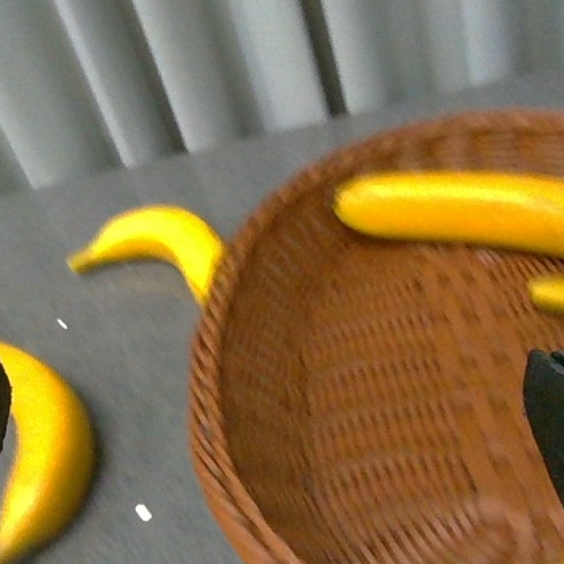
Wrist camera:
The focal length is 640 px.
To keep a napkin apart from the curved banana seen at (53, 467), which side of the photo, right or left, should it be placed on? right
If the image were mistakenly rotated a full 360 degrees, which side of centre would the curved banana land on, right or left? left
